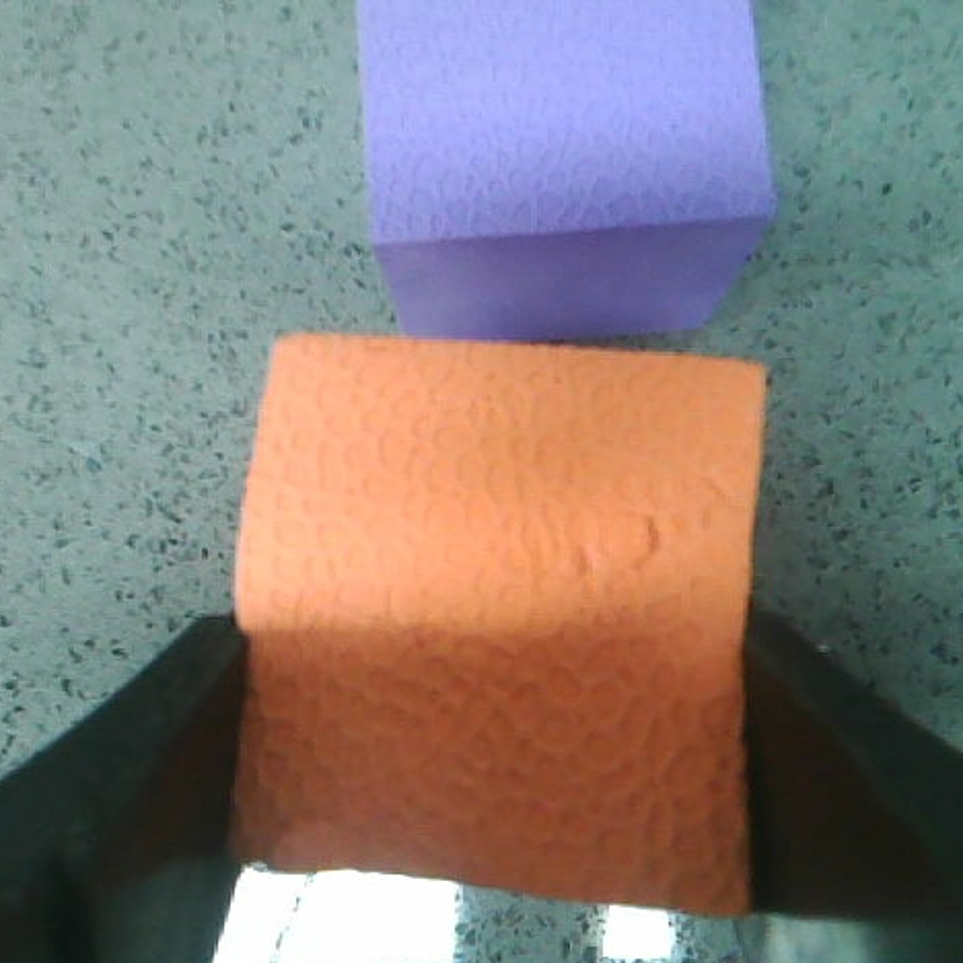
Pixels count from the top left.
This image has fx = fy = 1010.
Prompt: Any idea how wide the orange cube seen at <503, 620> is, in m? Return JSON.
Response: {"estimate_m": 0.054}

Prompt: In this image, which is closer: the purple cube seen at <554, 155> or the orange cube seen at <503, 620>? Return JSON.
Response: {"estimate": "orange cube"}

